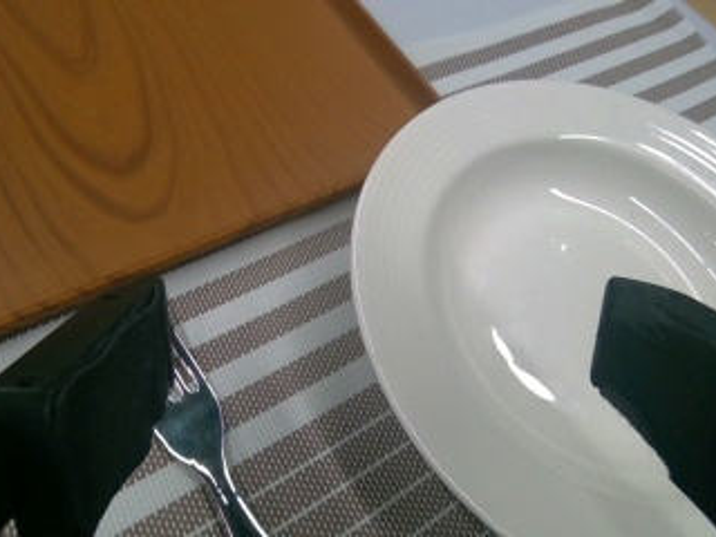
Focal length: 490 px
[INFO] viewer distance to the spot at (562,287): 21.6 centimeters
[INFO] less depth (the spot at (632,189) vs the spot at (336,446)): the spot at (336,446)
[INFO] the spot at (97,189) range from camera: 20.2 centimeters
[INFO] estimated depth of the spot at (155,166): 21.1 centimeters
